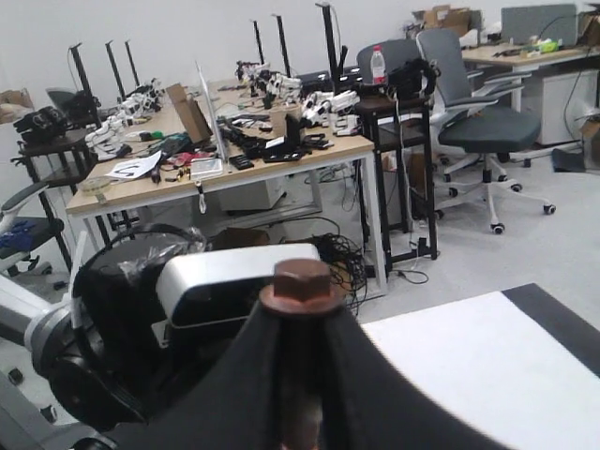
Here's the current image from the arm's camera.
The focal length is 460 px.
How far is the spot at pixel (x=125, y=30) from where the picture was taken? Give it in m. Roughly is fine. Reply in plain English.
Roughly 4.0m.
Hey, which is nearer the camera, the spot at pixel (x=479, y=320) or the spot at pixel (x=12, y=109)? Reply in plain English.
The spot at pixel (x=479, y=320), I think.
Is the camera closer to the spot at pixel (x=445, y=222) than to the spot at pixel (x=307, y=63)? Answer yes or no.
Yes.
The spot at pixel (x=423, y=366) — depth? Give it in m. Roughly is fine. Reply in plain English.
Its depth is about 0.7m.
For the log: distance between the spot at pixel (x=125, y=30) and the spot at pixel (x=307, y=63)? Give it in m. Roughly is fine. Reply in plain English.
approx 1.6m
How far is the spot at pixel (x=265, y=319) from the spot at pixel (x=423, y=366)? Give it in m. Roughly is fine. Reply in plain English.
Roughly 0.7m.
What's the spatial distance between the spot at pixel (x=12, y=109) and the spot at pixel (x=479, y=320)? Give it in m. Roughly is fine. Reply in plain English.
Approximately 4.3m.
